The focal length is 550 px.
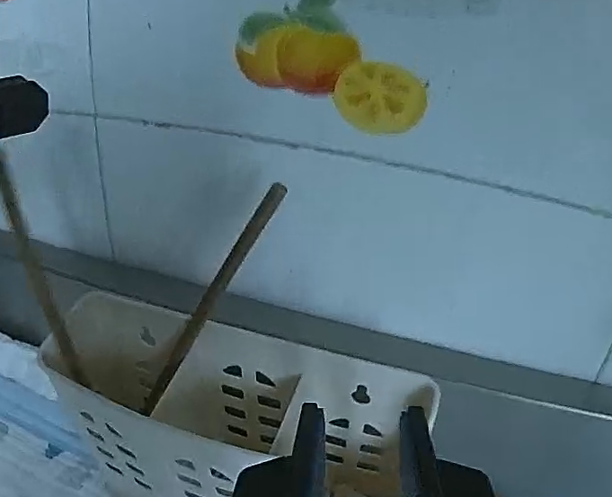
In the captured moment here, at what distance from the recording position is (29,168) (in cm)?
36.4

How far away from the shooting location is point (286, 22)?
254 millimetres

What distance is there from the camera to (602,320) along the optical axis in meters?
0.274

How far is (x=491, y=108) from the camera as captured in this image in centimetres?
24.2

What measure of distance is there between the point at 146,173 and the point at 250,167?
0.073 m

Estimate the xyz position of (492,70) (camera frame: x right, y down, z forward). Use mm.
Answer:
(83, -82, 233)

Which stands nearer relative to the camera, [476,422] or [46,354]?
[46,354]

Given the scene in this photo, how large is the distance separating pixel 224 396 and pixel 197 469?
0.065 metres

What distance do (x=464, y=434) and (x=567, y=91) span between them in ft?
0.693

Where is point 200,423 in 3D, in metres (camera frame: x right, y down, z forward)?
(-0.065, 0.105, 0.321)

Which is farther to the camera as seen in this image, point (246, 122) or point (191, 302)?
point (191, 302)

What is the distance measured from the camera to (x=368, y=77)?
25.5 cm

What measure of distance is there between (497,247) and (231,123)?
15.6cm

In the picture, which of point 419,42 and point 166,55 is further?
point 166,55

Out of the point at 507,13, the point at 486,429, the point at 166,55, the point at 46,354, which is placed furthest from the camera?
the point at 486,429

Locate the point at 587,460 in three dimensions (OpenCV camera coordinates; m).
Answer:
(0.174, 0.131, 0.294)

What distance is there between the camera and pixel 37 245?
0.394m

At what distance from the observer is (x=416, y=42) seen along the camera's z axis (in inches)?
9.41

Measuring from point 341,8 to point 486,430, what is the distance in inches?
9.89

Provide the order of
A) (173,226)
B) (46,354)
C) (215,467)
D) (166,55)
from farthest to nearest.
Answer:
1. (173,226)
2. (166,55)
3. (46,354)
4. (215,467)

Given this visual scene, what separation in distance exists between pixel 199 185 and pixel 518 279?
189 millimetres

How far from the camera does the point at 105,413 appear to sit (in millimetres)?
247

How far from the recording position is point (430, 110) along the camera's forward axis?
253 mm
